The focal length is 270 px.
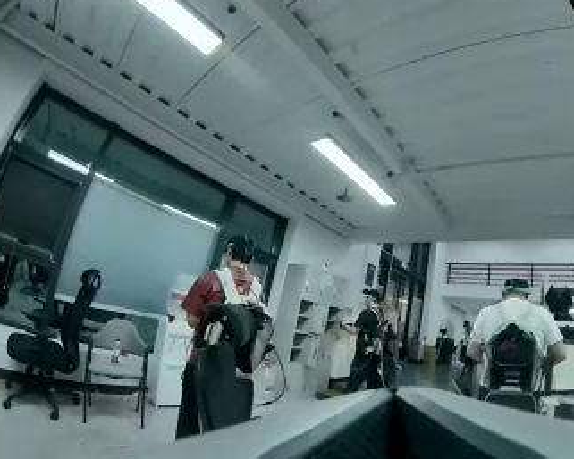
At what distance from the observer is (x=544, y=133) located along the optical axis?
143.1 cm

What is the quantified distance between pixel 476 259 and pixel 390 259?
1.841 m

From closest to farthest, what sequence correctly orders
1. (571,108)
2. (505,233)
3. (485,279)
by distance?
1. (571,108)
2. (505,233)
3. (485,279)

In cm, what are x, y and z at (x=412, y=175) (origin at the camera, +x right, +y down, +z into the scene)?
(123.8, -57.5, 251.7)

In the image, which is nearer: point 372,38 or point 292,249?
point 372,38

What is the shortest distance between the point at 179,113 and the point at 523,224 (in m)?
4.367

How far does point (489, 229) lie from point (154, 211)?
13.859 feet

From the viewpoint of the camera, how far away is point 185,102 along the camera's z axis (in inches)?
109.26

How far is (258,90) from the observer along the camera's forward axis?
2312 millimetres

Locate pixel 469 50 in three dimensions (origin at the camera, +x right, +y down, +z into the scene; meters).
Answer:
(1.016, -1.156, 1.243)

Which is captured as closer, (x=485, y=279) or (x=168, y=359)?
(x=168, y=359)

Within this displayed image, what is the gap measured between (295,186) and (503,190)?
2.720 m

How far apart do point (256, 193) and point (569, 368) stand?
155.66 inches

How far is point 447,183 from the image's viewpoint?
102.55 inches

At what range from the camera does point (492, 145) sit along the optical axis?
1.833 metres

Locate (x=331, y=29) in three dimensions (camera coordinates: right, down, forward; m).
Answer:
(0.200, -1.295, 1.545)

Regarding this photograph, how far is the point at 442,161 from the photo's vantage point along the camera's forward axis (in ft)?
7.621

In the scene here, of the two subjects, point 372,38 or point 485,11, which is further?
point 372,38

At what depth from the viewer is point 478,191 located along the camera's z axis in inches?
99.05

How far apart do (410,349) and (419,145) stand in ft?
12.377

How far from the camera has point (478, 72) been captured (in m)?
1.339

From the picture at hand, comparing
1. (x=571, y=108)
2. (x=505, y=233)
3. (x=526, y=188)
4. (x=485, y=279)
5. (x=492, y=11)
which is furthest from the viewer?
(x=485, y=279)

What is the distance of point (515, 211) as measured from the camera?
8.321ft
